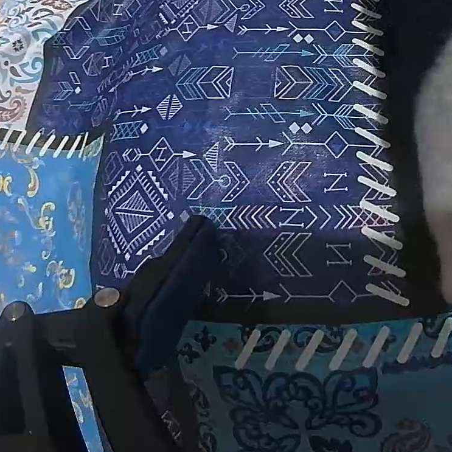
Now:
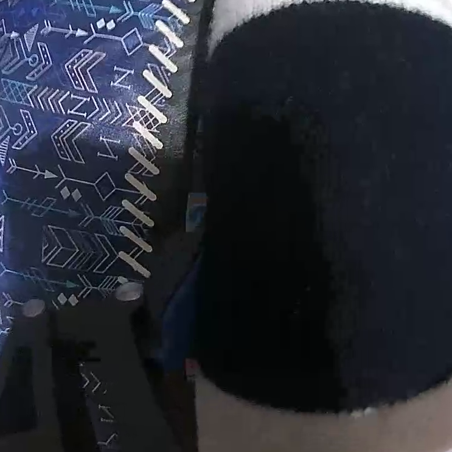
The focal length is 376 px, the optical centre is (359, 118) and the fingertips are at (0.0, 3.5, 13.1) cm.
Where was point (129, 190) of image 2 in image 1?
[358, 31]
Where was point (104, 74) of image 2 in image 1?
out of view
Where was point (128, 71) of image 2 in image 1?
out of view
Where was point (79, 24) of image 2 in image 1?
out of view
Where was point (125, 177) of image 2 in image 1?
[352, 23]
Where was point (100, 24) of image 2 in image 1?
out of view
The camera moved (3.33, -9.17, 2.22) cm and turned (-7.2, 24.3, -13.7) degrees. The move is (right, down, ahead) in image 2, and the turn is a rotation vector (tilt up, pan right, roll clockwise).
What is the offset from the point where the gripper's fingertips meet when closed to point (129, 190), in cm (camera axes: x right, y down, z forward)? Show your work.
Match in image 1: (358, 31)
Lens distortion: large, but it has little effect on this depth
With the camera's turn undone = (358, 31) rotated by (7.2, -24.3, 13.7) degrees = (217, -49)
Shift in y = -49 - 190 = -239 px
Pixels from centre = -49 - 118 = -167 px
Depth = (focal length · move down - pixels from centre · move ahead) / shift = (376 · (-9.17) - (-167) · 2.22) / (-239) = (-3447.92 - (-370.74)) / (-239) = -3077.18 / (-239) = 12.9 cm
Right of the camera ≈ -9.3 cm
Down from the camera ≈ 2.9 cm
From the fingertips = (right, down, depth) - fingertips = (-9.3, 2.9, 12.9) - (0.0, 3.5, 13.1) = (-9.3, -0.6, -0.2) cm
Would closing now pinch that exact spot? no
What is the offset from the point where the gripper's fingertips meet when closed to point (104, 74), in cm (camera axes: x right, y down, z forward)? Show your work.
Match in image 1: out of view, so can't triangulate
Depth by eye ≈ 12.1 cm
Right of the camera ≈ -9.9 cm
Down from the camera ≈ -1.7 cm
From the fingertips = (right, down, depth) - fingertips = (-9.9, -1.7, 12.1) - (0.0, 3.5, 13.1) = (-9.9, -5.2, -1.0) cm
Would closing now pinch that exact spot? no
